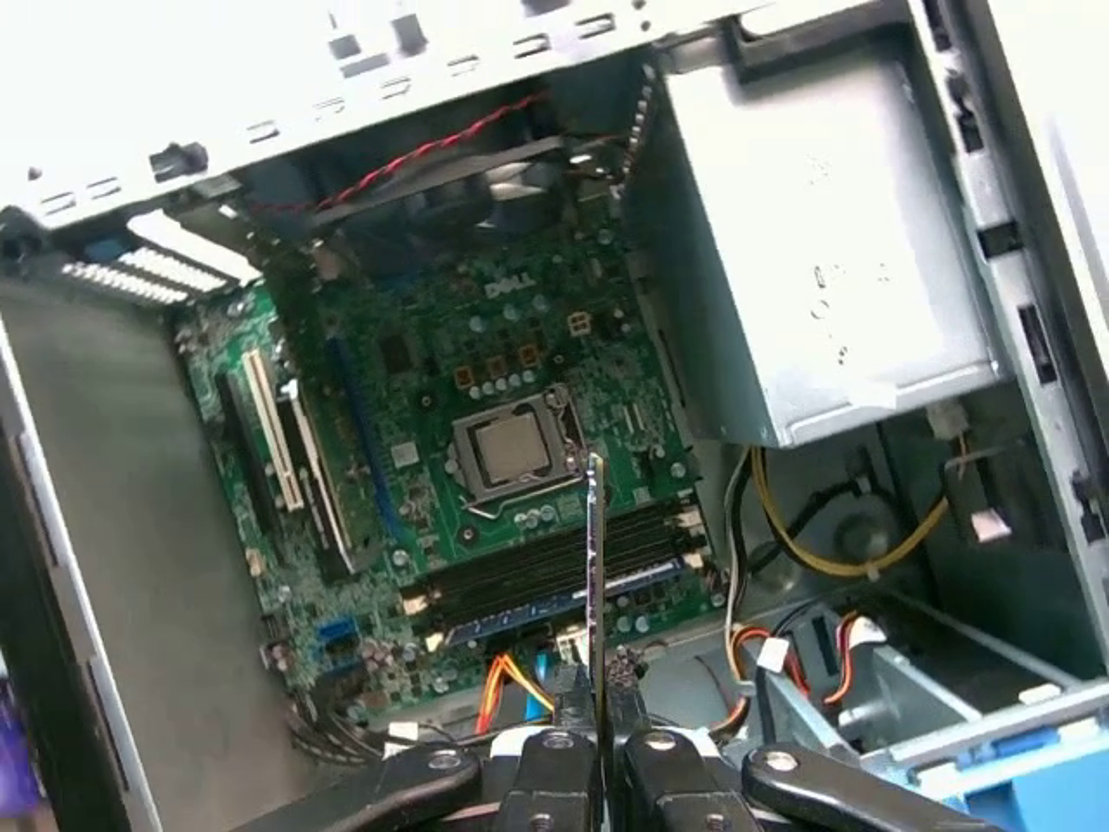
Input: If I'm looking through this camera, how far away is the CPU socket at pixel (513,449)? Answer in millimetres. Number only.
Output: 366
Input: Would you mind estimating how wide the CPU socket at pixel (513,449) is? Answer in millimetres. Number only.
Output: 49
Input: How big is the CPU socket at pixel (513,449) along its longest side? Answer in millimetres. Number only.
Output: 70
